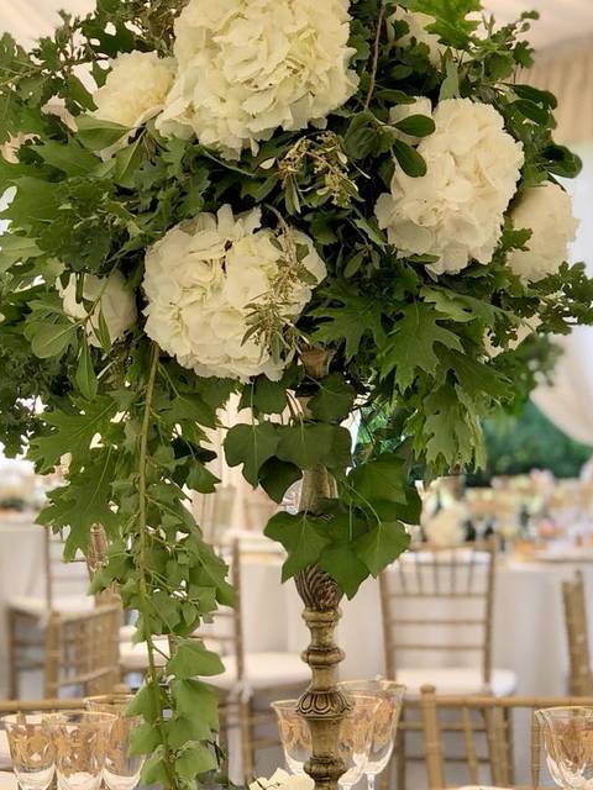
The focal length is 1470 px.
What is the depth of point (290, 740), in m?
1.705
